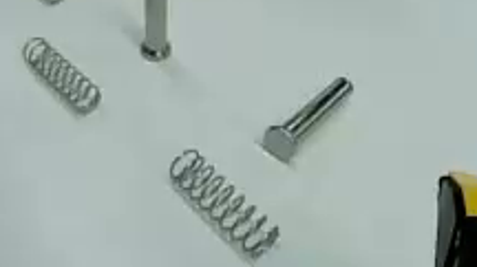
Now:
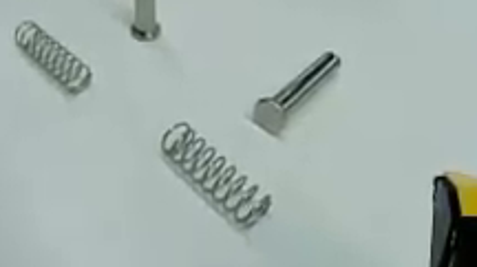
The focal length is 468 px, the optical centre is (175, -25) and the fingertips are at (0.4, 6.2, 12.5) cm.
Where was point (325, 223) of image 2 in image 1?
[332, 252]
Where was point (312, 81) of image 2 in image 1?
[324, 108]
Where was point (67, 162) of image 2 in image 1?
[73, 184]
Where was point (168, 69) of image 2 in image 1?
[178, 90]
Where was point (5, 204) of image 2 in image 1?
[9, 223]
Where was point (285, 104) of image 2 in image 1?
[296, 132]
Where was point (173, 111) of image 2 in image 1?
[182, 136]
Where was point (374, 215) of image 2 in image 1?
[382, 245]
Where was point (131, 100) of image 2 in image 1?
[139, 121]
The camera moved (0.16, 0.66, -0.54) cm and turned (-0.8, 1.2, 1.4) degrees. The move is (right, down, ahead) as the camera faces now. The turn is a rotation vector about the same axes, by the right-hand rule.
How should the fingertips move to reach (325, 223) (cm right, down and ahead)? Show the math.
Same point in image 1: (332, 252)
Lens distortion: too large to triangulate
Depth ≈ 15.7 cm
Right of the camera ≈ 5.9 cm
Down from the camera ≈ 9.7 cm
From the fingertips = (right, down, depth) - fingertips = (5.9, 9.7, 15.7) - (0.4, 6.2, 12.5) = (5.5, 3.5, 3.2) cm
If I closed now, would that point be between the fingertips? no
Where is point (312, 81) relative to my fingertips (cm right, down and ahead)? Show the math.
Same point in image 1: (324, 108)
Lens distortion: too large to triangulate
Depth ≈ 21.9 cm
Right of the camera ≈ 6.8 cm
Down from the camera ≈ 5.2 cm
From the fingertips = (right, down, depth) - fingertips = (6.8, 5.2, 21.9) - (0.4, 6.2, 12.5) = (6.4, -1.0, 9.4) cm
If I closed now, would that point be between the fingertips? no
